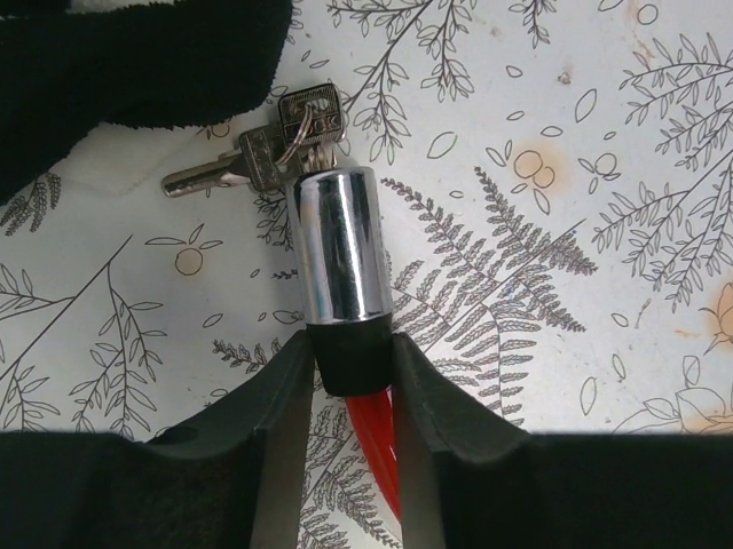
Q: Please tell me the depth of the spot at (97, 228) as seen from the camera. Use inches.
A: The camera is 5.7 inches from the spot at (97, 228).
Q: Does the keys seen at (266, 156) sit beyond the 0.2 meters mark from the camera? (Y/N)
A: N
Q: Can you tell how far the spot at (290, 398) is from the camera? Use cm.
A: It's about 9.4 centimeters away.
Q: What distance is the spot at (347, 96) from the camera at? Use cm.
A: The spot at (347, 96) sits about 14.4 centimeters away.
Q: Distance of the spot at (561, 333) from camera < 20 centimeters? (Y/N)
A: Y
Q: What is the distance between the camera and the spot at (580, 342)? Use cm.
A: The camera is 15.5 centimeters from the spot at (580, 342).
